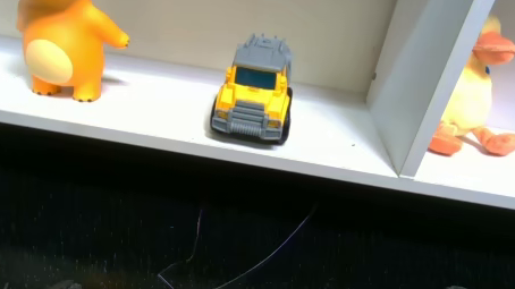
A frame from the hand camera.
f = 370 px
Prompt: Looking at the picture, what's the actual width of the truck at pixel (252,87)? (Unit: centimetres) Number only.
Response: 5.4

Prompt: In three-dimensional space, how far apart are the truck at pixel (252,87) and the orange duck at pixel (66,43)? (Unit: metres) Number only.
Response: 0.156

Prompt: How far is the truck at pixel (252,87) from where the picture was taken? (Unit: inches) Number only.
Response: 11.3

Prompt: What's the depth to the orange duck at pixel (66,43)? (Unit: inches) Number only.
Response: 11.7

